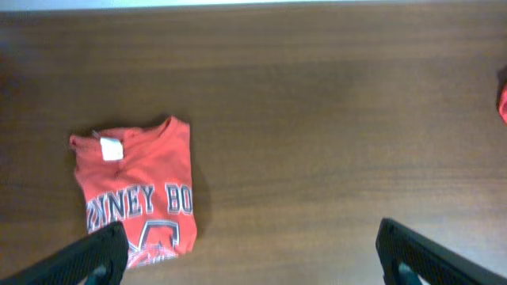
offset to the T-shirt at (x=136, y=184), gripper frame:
Left: 0.182 metres, then down: 0.162 metres, then forward: 0.258 metres.
